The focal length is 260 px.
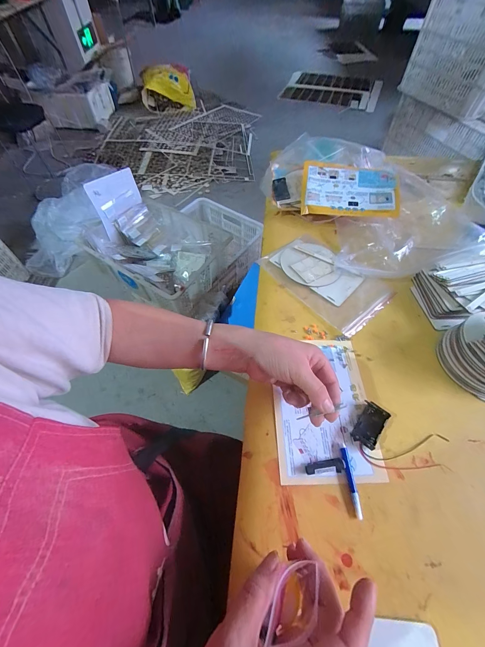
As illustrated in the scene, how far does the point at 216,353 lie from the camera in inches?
13.28

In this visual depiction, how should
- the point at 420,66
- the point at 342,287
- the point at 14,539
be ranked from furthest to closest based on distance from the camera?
the point at 420,66, the point at 342,287, the point at 14,539

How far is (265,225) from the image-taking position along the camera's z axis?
65.6 centimetres

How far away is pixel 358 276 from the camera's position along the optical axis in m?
0.524

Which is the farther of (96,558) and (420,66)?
(420,66)

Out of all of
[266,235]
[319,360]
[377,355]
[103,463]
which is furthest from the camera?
[266,235]

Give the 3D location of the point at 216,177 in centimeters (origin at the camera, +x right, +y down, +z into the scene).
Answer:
(-20.9, -118.7, 216.9)

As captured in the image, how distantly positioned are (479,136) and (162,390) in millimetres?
1894

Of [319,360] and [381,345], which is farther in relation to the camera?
[381,345]

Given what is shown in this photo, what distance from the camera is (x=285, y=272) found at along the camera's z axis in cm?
53.1

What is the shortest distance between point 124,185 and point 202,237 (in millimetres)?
367

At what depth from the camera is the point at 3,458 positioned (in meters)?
0.165

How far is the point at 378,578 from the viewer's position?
0.286 metres

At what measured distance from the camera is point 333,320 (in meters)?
0.468

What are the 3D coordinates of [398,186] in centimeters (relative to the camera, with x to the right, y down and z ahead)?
(34.5, -30.2, 58.6)

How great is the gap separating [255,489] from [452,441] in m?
0.277

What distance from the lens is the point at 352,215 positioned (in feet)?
1.920

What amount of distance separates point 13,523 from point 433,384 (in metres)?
0.498

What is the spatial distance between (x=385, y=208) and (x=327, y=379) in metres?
0.445

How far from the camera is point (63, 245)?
63.17 inches

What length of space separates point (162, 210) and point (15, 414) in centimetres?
112.6

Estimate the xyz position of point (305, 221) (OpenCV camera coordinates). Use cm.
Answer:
(15.1, -24.3, 63.1)

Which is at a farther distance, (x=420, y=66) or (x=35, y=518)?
(x=420, y=66)
